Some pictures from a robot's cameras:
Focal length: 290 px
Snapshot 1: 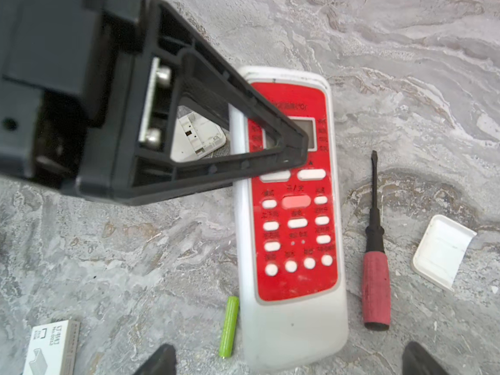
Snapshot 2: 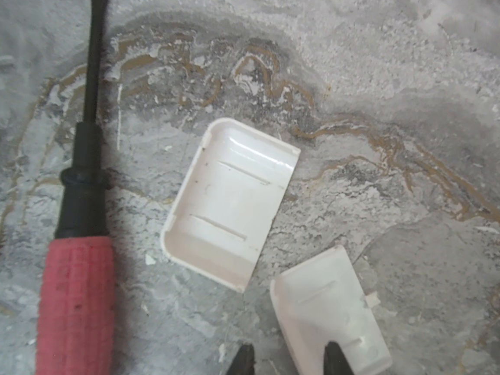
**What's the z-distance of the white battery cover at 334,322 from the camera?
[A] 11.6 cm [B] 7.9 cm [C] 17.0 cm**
[A] 11.6 cm

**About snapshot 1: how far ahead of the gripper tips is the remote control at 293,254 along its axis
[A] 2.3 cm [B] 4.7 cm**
[B] 4.7 cm

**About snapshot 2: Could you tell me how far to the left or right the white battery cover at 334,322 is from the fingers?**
right by 2.0 cm

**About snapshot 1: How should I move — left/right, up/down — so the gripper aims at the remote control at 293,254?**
right by 0.4 cm, then up by 0.3 cm

